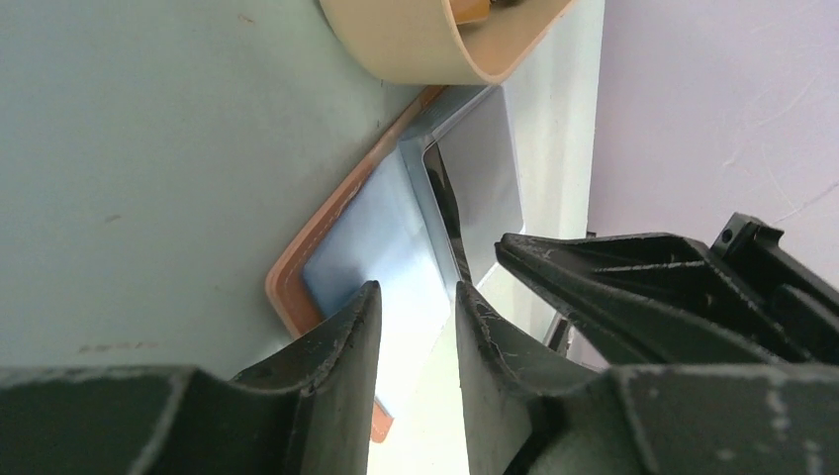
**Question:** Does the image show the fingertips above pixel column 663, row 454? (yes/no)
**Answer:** Yes.

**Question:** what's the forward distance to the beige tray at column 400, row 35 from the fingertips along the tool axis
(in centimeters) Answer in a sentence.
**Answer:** Looking down the gripper's axis, the fingertips are behind the beige tray at column 400, row 35 by 2.9 centimeters.

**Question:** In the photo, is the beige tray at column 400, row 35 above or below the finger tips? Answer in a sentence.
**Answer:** In the photo, the beige tray at column 400, row 35 is above the finger tips.

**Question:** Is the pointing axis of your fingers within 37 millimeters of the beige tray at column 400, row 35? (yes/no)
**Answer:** no

